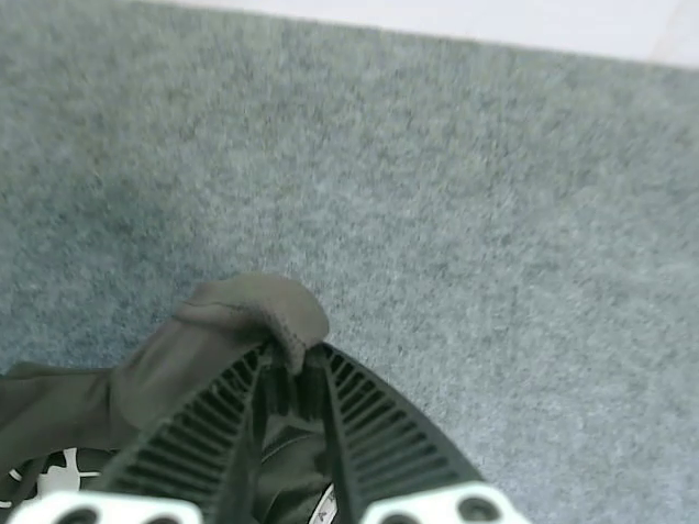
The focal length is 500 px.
> What's the distance from my viewpoint to pixel 274,174? Tell me briefly.
Approximately 0.311 m.
> Are the camera and pixel 143,308 more than 0.1 m apart?
Yes.
> From the camera, how far is pixel 656,397? Tell me briefly.
Around 0.293 m.
> depth of pixel 310,51
Answer in a sentence.
It's about 0.336 m away.
> Along the viewing direction, how far away is pixel 293,232? Tell me briefly.
0.302 m.
> what is distance of pixel 296,276 to the camera
Answer in a sentence.
I'd say 0.295 m.
> I want to know how far pixel 413,477 is from the camera. Tell me briefly.
0.084 m.
